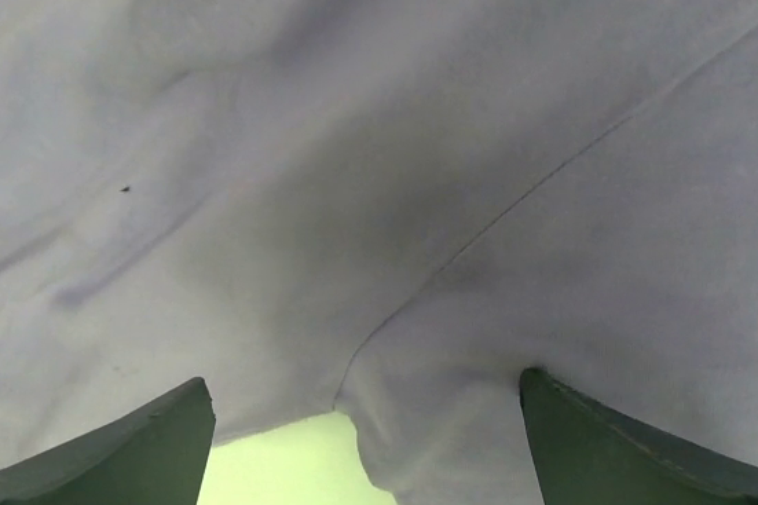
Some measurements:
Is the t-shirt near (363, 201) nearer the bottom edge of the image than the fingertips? No.
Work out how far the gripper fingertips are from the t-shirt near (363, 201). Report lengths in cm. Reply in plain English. 5.1 cm in a straight line.
